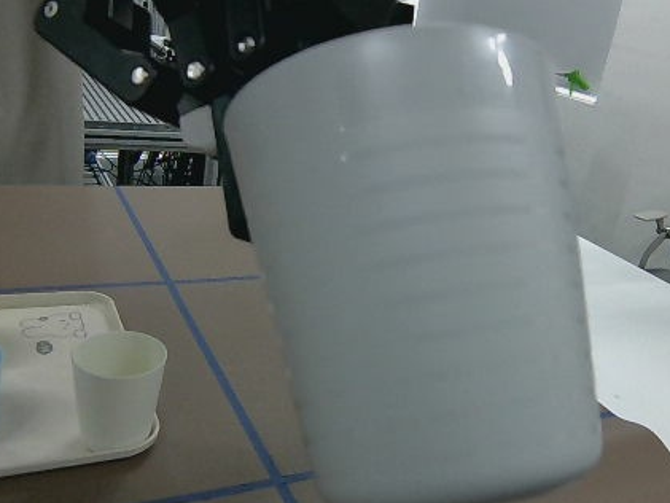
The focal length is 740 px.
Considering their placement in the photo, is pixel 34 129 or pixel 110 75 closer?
pixel 110 75

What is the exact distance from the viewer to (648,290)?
1.495 m

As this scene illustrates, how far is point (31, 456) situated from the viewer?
0.625 meters

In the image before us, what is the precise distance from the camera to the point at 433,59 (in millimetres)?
167

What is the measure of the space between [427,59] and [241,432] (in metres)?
0.578

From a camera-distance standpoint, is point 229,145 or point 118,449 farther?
point 118,449

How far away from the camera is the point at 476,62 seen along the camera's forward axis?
0.556 ft

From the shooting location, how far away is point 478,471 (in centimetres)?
16.3

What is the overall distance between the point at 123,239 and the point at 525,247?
38.66 inches

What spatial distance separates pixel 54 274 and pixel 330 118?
86.0 centimetres

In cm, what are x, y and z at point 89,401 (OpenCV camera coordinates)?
(-19.9, 12.2, 61.5)

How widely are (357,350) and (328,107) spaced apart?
0.057 meters

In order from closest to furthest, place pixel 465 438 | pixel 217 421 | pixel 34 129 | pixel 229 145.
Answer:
pixel 465 438, pixel 229 145, pixel 217 421, pixel 34 129

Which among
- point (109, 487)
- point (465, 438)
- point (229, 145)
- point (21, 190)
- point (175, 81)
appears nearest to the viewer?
point (465, 438)

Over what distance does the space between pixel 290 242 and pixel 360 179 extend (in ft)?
0.080

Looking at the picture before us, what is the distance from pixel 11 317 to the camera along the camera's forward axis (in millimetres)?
831

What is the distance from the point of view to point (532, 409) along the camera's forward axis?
6.54 inches

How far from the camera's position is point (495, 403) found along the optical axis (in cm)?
16.5

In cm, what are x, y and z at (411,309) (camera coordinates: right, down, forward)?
(1.7, 1.3, 16.6)

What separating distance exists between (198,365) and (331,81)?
661 mm

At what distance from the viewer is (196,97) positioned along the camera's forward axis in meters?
0.235

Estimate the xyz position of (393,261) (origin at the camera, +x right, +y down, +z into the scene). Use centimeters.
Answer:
(1.3, 0.2, 16.6)

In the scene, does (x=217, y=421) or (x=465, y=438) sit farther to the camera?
(x=217, y=421)
